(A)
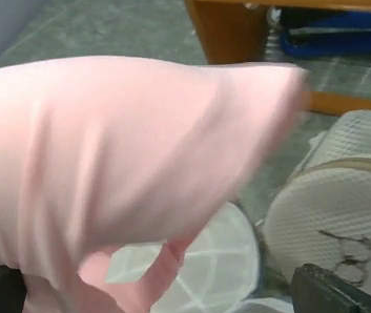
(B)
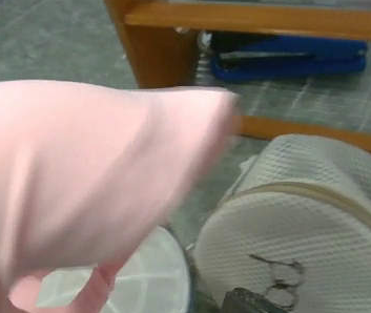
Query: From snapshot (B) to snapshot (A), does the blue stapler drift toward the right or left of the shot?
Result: Right.
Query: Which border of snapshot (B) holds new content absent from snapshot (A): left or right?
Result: Right.
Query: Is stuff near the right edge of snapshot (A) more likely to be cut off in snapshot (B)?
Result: No.
